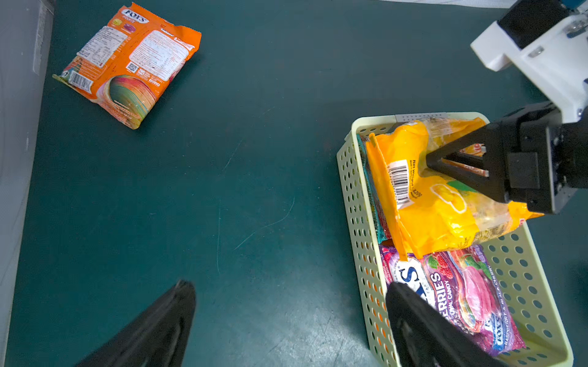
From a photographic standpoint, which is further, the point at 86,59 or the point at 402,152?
the point at 86,59

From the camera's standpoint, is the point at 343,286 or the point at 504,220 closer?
the point at 504,220

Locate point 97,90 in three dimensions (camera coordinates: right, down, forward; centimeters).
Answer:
(-26.5, -11.2, 28.1)

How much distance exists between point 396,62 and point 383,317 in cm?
40.1

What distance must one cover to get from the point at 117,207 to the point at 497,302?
0.48 meters

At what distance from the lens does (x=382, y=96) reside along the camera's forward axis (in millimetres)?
370

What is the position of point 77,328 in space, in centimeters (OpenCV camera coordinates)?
(-24.4, 16.1, 23.4)

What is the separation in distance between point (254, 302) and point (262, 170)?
16.7 centimetres

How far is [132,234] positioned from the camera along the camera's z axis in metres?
0.26

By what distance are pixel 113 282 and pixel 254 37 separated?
39.7 cm

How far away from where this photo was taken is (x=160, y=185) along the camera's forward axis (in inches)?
11.11

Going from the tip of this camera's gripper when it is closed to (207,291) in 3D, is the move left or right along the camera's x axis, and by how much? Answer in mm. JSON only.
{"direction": "left", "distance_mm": 106}

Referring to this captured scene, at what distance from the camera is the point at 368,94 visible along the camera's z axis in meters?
0.37

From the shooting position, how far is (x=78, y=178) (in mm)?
270

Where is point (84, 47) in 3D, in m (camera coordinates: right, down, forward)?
(-0.299, -0.176, 0.296)

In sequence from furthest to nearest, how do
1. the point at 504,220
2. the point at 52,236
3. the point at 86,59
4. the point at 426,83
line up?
1. the point at 426,83
2. the point at 86,59
3. the point at 52,236
4. the point at 504,220

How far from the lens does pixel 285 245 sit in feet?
0.95

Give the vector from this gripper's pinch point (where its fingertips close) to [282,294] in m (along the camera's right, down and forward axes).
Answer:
(-0.012, 0.096, 0.178)

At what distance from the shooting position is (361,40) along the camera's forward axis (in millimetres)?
393

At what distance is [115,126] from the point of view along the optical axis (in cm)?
29.2

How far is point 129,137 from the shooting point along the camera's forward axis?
0.29 m

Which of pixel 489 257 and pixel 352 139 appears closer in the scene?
pixel 352 139

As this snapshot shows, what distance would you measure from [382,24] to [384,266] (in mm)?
426

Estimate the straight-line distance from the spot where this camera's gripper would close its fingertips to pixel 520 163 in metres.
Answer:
0.18

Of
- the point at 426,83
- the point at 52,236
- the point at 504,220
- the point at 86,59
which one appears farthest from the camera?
the point at 426,83

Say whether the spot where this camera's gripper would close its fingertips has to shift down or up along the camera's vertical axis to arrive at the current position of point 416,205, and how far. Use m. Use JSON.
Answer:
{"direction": "up", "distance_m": 0.024}

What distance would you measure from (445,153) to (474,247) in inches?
5.66
